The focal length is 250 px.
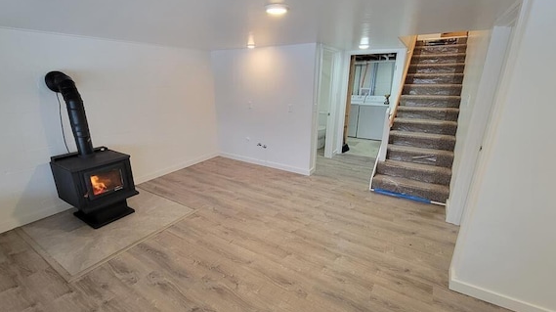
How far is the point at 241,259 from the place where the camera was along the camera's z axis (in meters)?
2.21

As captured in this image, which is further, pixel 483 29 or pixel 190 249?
pixel 483 29

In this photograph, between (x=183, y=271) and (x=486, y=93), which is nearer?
(x=183, y=271)

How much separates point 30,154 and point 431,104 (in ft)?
18.2

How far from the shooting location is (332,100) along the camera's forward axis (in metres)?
5.01

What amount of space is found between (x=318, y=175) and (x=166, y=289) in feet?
9.49

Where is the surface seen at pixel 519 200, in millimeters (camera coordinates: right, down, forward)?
(1521, 281, 1686)

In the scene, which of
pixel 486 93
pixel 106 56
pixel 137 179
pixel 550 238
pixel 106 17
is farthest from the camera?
pixel 137 179

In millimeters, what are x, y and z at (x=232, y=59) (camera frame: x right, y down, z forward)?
(-811, -1680, 4441)

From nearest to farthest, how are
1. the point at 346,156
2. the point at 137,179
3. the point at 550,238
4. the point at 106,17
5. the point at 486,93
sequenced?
1. the point at 550,238
2. the point at 106,17
3. the point at 486,93
4. the point at 137,179
5. the point at 346,156

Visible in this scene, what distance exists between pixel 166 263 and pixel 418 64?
209 inches

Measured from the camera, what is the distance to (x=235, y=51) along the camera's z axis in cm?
438

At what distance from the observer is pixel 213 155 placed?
200 inches

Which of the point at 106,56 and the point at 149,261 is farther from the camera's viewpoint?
the point at 106,56

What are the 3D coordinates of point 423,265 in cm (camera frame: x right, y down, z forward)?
(125, 94, 223)

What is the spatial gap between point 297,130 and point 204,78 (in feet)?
6.40

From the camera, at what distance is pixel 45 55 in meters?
2.58

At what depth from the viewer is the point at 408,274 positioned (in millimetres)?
2122

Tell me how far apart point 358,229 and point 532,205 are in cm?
138

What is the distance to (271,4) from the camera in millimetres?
1787

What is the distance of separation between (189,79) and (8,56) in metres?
2.23

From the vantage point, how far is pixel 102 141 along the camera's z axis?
318 centimetres

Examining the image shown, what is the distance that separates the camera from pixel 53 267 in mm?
2012
